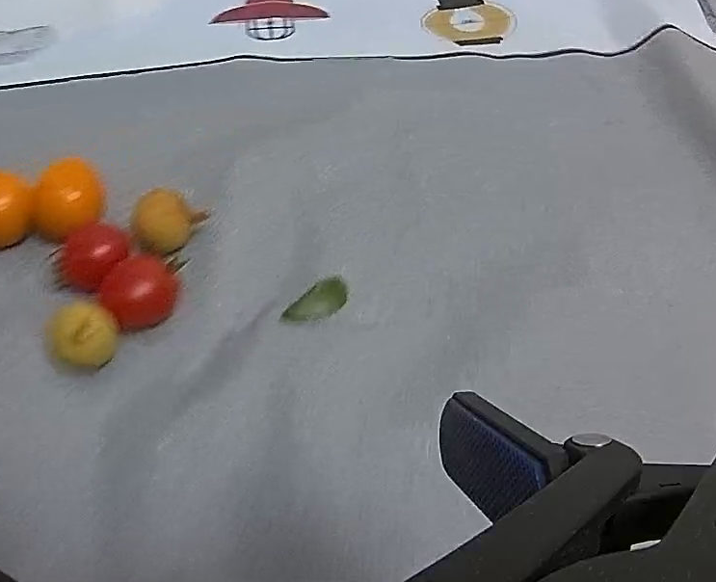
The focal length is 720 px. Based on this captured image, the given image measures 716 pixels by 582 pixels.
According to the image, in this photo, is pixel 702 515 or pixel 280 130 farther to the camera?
pixel 280 130

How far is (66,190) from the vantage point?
31.8 cm

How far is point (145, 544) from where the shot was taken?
0.728 feet

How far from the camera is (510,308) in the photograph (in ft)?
0.998

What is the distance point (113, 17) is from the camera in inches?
18.25

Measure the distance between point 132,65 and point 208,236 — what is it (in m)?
0.169

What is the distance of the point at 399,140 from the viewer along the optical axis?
0.381 metres

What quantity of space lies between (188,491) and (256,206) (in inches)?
6.00

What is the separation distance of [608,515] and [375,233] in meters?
0.256

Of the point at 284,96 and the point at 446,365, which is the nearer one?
the point at 446,365

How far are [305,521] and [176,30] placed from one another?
13.86 inches

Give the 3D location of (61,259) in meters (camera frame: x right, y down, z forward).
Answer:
(-0.131, -0.013, 0.301)

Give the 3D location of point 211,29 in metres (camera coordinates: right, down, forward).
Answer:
(-0.095, -0.176, 0.456)

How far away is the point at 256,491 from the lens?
0.790 feet

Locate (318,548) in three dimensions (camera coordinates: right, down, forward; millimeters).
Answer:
(-10, 85, 228)

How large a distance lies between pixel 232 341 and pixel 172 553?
0.310ft

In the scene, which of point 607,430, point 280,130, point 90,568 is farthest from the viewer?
point 280,130

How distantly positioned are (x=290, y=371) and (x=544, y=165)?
0.597 ft

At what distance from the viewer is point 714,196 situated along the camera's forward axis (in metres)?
0.354

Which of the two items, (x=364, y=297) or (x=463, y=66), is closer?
(x=364, y=297)

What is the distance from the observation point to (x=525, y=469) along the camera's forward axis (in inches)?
4.10

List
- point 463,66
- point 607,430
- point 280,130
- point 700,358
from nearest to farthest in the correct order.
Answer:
point 607,430 < point 700,358 < point 280,130 < point 463,66

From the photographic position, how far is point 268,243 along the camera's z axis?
0.327 m
